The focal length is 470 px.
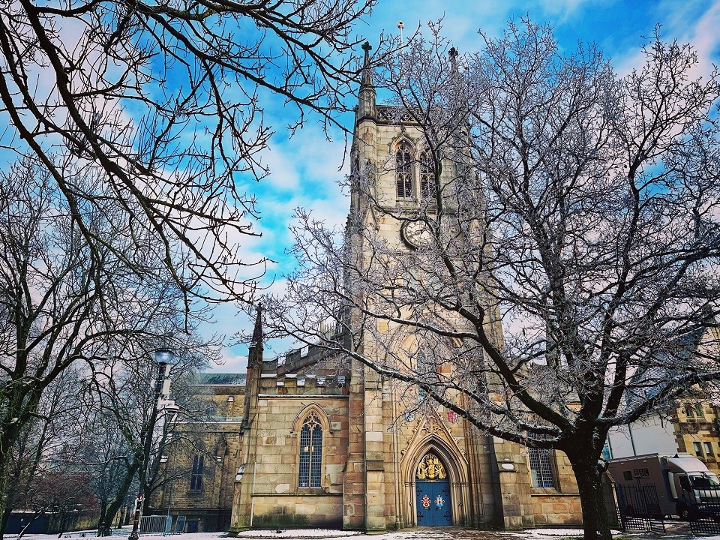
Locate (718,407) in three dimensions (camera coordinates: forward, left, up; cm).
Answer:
(980, -742, -285)

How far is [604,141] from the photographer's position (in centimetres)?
978

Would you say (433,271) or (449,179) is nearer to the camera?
(433,271)

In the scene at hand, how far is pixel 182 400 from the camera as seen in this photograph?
2678 cm

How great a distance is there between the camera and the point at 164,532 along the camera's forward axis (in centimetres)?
2073

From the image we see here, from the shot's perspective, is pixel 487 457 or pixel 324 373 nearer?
pixel 487 457

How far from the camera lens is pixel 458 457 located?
63.6 feet

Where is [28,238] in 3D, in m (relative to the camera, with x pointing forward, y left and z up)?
(10.22, 7.14, 0.69)

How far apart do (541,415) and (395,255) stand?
4804 millimetres

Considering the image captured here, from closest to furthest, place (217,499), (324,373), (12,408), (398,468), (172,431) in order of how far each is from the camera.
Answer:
1. (12,408)
2. (398,468)
3. (324,373)
4. (172,431)
5. (217,499)

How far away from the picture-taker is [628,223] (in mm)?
9070

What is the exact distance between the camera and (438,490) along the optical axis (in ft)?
62.7

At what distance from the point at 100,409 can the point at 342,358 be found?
6.40 meters

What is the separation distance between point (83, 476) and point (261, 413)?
16.0 m

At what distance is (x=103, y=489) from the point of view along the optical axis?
31359 mm

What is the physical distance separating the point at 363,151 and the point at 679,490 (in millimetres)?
21637

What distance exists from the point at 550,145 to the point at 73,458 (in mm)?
22139

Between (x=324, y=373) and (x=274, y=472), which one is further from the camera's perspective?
(x=324, y=373)

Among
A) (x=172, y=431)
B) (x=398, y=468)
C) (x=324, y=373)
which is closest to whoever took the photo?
(x=398, y=468)

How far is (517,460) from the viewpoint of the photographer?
61.9ft

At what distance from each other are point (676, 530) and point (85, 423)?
65.4ft

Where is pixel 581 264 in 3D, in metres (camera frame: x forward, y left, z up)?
(9.07, -4.24, 0.11)

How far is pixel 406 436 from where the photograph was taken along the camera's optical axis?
1961 cm
